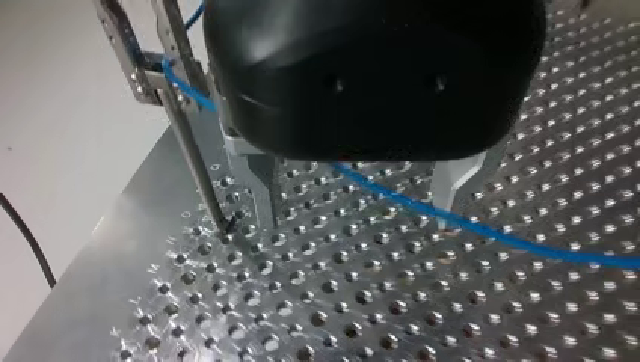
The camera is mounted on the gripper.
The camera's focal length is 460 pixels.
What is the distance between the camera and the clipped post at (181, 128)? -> 21.5 centimetres
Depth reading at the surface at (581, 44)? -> 38.4 centimetres
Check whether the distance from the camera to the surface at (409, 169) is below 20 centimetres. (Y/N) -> N
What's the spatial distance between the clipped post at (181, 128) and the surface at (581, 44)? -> 34.2 centimetres
